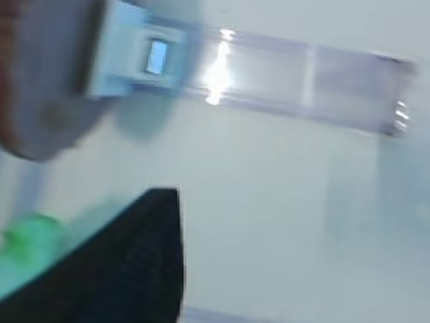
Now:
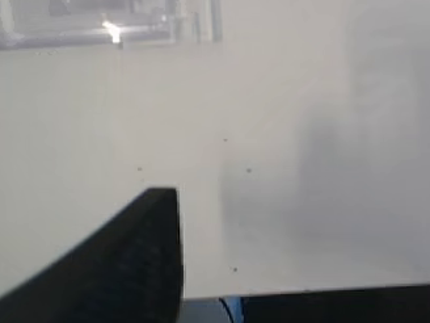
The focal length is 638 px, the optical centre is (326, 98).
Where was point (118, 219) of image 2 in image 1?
on the gripper
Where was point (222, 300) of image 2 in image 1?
out of view
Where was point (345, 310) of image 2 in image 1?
out of view
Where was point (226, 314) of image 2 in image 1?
out of view
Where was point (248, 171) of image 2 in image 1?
out of view
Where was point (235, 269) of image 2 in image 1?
out of view
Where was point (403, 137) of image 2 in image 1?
out of view
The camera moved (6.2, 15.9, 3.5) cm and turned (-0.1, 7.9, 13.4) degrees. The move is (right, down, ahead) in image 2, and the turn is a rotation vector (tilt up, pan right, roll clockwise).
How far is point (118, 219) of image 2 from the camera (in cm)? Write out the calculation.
Same point in image 1: it moves with the camera, so can't triangulate
Depth ≈ 10.4 cm
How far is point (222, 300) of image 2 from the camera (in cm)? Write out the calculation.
Same point in image 1: out of view, so can't triangulate
Depth ≈ 25.6 cm
